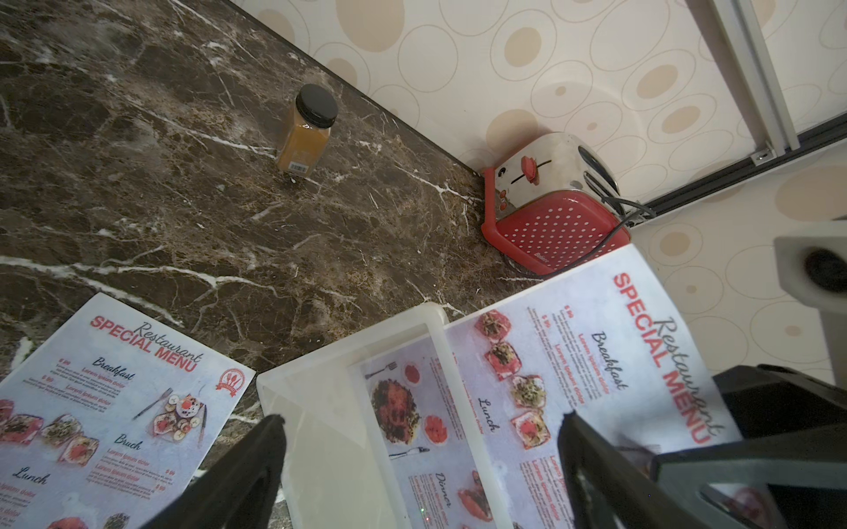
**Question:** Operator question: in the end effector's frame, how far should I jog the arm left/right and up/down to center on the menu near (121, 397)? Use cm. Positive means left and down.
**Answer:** (+23.6, +10.6)

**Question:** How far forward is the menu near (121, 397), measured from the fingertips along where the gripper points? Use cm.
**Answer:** 10.2

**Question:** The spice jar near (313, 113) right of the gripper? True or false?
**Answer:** False

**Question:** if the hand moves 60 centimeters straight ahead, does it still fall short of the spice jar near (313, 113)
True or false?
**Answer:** False

